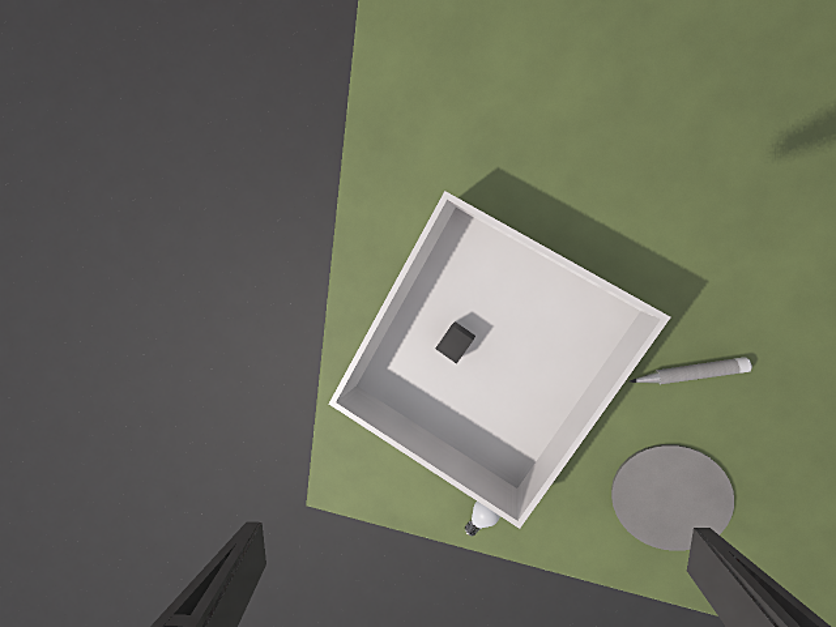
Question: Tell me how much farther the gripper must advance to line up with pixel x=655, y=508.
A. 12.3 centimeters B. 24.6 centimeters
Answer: B

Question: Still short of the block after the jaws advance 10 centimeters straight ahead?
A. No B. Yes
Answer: B

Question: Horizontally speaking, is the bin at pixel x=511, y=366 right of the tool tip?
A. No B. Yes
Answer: B

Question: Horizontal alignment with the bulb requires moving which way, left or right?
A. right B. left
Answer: A

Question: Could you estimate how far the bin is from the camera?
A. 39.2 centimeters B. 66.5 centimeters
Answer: A

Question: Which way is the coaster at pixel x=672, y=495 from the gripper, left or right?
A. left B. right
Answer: B

